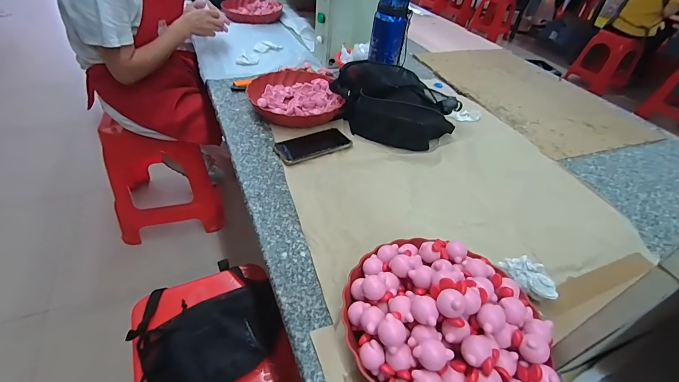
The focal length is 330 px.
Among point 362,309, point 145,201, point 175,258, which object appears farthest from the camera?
point 145,201

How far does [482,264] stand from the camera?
1.422 ft

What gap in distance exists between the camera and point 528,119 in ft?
3.080

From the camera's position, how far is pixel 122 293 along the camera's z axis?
4.263 ft

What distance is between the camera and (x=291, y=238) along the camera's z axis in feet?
1.759

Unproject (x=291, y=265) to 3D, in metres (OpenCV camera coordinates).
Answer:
(-0.072, 0.112, 0.498)

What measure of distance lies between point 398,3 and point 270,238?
618mm

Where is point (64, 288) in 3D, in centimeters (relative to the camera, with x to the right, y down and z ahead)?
(-101.5, 36.1, 122.1)

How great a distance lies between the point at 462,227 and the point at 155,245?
51.34 inches

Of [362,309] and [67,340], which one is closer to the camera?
[362,309]

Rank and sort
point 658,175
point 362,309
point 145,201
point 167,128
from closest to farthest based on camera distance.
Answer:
point 362,309, point 658,175, point 167,128, point 145,201

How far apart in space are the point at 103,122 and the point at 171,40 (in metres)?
0.485

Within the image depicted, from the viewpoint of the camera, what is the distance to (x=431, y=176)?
686 mm

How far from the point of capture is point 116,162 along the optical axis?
1.278 meters

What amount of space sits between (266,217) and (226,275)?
28.3 centimetres

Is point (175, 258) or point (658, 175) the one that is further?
point (175, 258)

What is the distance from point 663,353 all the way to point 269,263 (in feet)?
1.520

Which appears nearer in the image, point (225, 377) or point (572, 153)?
point (225, 377)

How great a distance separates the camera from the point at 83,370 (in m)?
1.218

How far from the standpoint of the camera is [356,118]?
0.780 m

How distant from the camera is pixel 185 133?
3.792ft

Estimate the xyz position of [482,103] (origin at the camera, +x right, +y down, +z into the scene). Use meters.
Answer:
(0.427, -0.261, 0.987)

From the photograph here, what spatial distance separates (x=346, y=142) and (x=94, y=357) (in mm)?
1270
